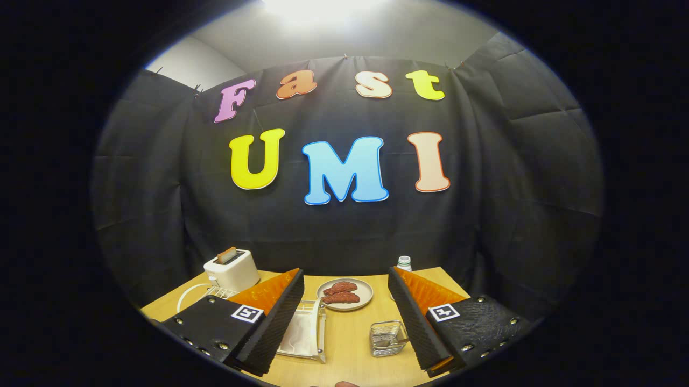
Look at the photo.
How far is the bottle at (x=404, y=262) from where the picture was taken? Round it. around 45 cm
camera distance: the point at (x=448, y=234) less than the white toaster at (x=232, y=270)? no
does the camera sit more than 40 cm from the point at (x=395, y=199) yes
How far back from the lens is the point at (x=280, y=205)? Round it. around 72 cm
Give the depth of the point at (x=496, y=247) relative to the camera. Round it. around 58 cm
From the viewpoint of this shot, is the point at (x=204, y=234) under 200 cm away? yes
